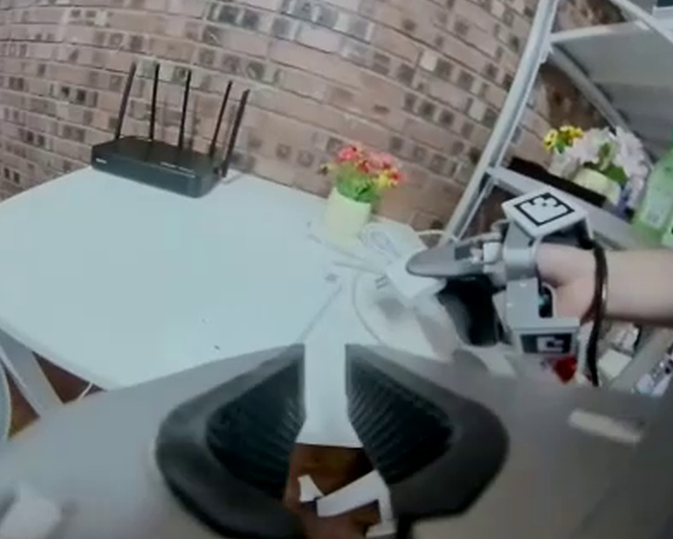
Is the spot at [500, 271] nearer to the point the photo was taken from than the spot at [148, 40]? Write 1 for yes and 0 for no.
1

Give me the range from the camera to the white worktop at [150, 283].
Around 24cm.

